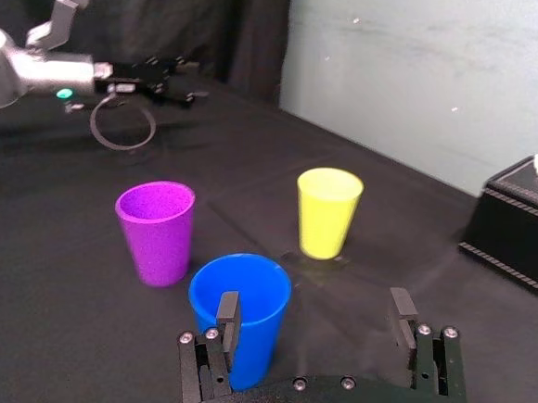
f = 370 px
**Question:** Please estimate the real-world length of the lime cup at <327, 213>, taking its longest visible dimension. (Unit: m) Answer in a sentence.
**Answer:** The estimated length of the lime cup at <327, 213> is 0.097 m.

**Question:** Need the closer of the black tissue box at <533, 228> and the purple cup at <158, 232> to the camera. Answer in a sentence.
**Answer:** In this photo, of the black tissue box at <533, 228> and the purple cup at <158, 232>, the one closer to the camera is the purple cup.

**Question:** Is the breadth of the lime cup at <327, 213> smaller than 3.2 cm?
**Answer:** No.

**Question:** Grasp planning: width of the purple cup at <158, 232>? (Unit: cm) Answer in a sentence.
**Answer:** To fit around the purple cup at <158, 232>, the fingers should spread 5.5 cm.

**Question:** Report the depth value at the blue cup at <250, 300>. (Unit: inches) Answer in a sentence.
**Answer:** The z-distance from the camera to the blue cup at <250, 300> is 11.0 in.

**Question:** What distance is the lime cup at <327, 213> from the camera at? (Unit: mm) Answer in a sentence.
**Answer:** Seen from the camera, the lime cup at <327, 213> lies at a depth of 351 mm.

